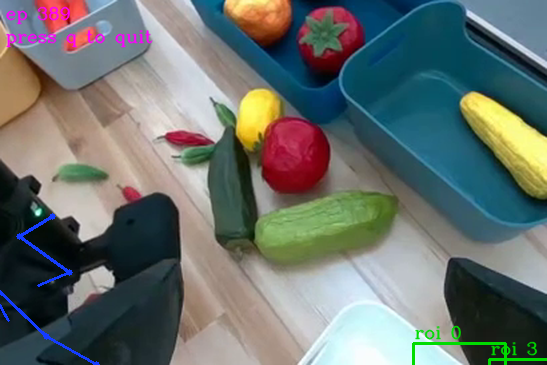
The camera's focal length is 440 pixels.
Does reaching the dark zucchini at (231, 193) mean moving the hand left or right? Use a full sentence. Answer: Aligning the TCP with the dark zucchini at (231, 193) requires a shift to the left.
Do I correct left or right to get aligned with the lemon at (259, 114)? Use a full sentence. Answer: The lateral correction needed for the lemon at (259, 114) is to the left.
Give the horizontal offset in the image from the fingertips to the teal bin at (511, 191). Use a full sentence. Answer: Taken left-right from the claw, the teal bin at (511, 191) is located 19.7 cm right.
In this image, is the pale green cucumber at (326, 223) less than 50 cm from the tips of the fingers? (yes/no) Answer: Yes.
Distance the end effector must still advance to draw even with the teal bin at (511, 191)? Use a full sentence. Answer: The teal bin at (511, 191) lies ahead of the gripper tips, along the gripper axis, by 26.9 cm.
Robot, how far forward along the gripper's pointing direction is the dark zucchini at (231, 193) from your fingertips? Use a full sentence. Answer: The dark zucchini at (231, 193) lies ahead of the gripper tips, along the gripper axis, by 28.3 cm.
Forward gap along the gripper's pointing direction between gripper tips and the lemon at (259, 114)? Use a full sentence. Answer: The approach depth from the fingertips to the lemon at (259, 114) is about 32.3 cm.
